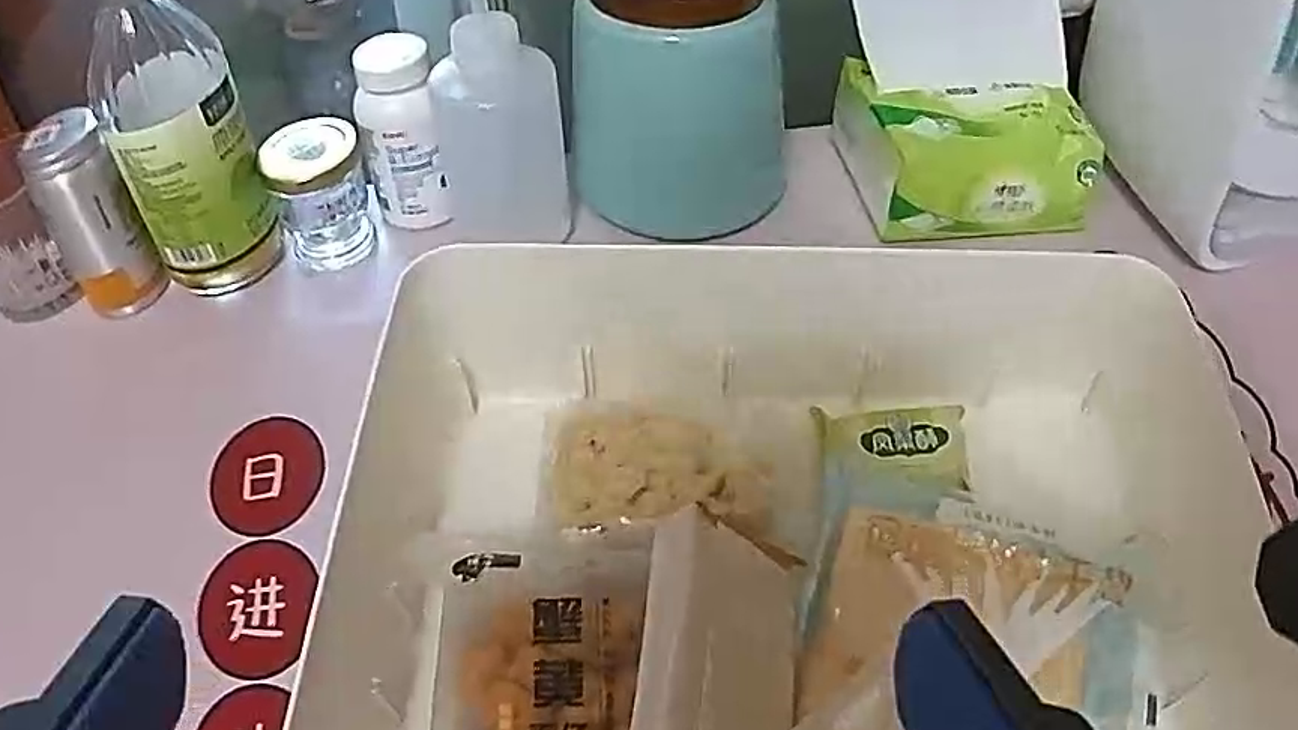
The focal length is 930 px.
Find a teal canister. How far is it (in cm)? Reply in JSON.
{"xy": [679, 90], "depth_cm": 40.5}
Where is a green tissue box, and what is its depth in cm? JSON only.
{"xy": [965, 158], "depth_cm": 41.3}
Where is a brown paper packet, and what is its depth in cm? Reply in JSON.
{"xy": [709, 684], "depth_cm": 26.4}
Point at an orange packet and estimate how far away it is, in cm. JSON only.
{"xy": [537, 684], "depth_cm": 27.9}
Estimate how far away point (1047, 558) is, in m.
0.28
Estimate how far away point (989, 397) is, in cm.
37.3
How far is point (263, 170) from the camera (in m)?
0.45
